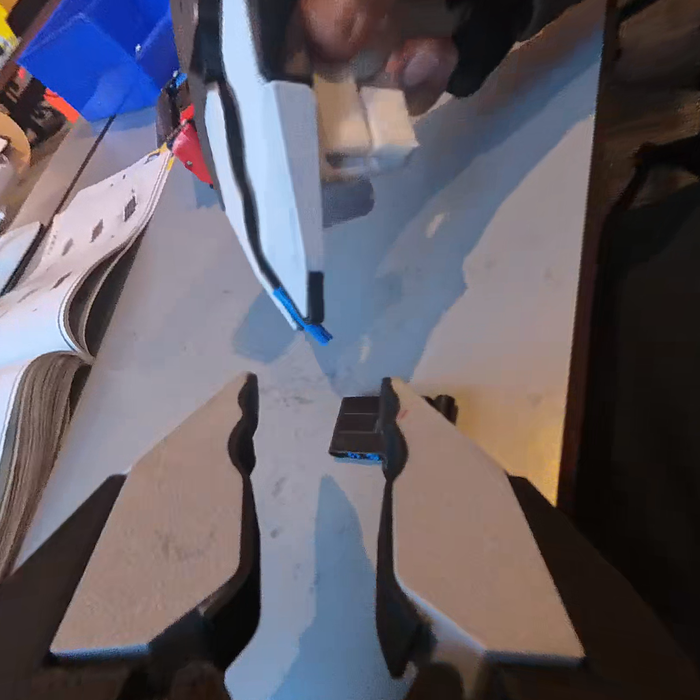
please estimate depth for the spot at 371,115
~164mm
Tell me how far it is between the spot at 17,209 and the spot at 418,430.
~908mm
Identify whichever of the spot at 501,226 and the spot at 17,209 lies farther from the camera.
the spot at 17,209
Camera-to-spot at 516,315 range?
~180mm
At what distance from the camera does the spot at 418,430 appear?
~106mm
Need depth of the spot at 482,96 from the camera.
~264mm
